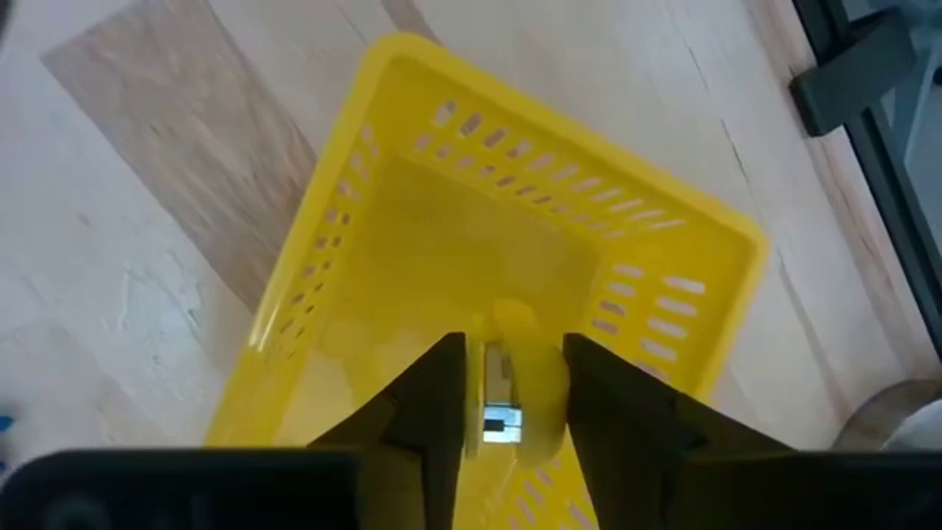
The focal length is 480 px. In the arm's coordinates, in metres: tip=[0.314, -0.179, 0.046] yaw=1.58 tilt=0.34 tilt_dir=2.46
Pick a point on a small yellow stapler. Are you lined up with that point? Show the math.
Small yellow stapler: at (512, 374)
Where the gripper would land: (517, 352)
Error right in the picture ≈ -0.006 m
Error up in the picture ≈ 0.000 m
Picture right, in the arm's axes = (cos(yaw), sin(yaw)) = (cos(1.58), sin(1.58)) = (-0.009, 1.000)
Picture up, in the arm's axes = (-sin(yaw), cos(yaw)) = (-1.000, -0.009)
Move = error right × picture right + error up × picture up = -0.006 × (-0.009, 1.000) + 0.000 × (-1.000, -0.009) = (0.000, -0.006) m
Goal = tip + move = (0.314, -0.179) + (0.000, -0.006) = (0.314, -0.185) m
Distance to move = √(0.000² + (-0.006)²) = 0.006 m
Lined up (within 0.02 m)? 0.006 < 0.02, so yes
